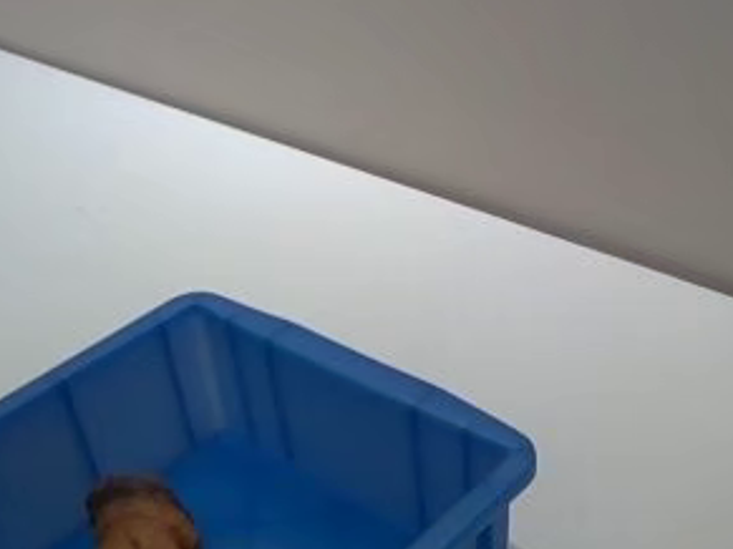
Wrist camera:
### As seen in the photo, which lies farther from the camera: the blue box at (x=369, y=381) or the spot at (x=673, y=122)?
the spot at (x=673, y=122)

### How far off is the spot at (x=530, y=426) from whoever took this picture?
17.6 inches

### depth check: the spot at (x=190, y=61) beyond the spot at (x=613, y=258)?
yes

